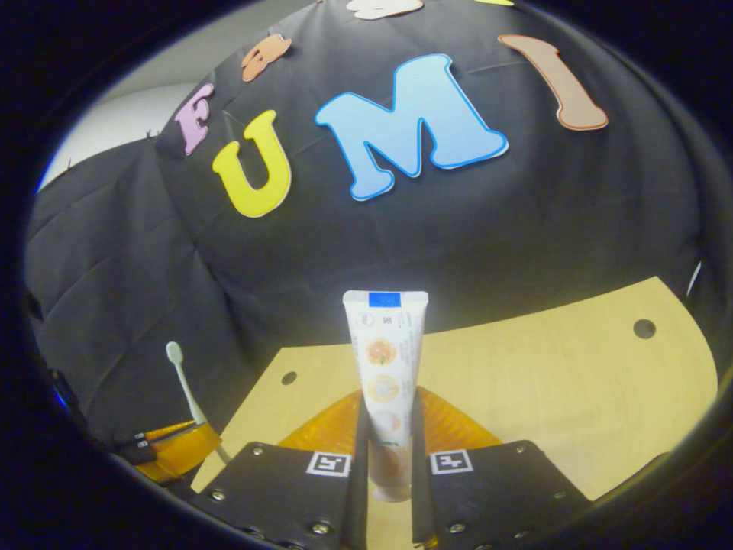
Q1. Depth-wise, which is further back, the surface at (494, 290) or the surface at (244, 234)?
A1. The surface at (244, 234) is the more distant one.

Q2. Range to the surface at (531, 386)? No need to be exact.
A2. Close to 30 cm.

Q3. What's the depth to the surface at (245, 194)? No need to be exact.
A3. Its depth is about 64 cm.

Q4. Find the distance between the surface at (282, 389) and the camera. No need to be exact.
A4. It's roughly 56 cm from the lens.

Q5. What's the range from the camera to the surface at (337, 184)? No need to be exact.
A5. Maybe 55 cm.

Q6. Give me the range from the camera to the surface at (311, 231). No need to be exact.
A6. I'd estimate 63 cm.

